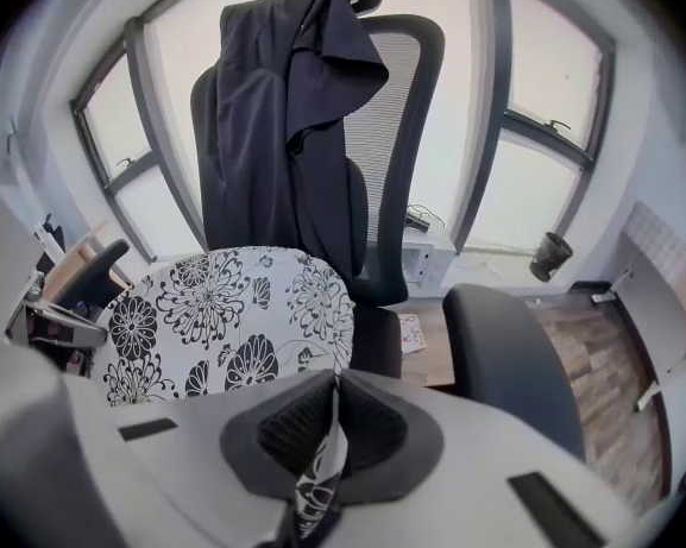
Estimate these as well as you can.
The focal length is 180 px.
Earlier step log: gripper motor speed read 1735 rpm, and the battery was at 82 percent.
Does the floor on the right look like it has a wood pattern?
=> Yes, the floor on the right has a brown wood-plank look.
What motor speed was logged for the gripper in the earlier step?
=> The gripper motor speed was logged as 1735 rpm.
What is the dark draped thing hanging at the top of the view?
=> It is a dark garment, which looks like a jacket, hung over the back of an office chair.
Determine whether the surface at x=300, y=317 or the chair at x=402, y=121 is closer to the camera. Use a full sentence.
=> Depth-wise, of the surface at x=300, y=317 and the chair at x=402, y=121, the nearer is the surface at x=300, y=317.
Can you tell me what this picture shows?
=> A wide-angle view past a gripper shows an office chair with dark clothing over its back and a floral-patterned item by its seat, in a bright room with large windows.
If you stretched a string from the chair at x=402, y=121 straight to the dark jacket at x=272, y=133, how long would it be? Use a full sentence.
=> The distance of the chair at x=402, y=121 from the dark jacket at x=272, y=133 is about 192mm.
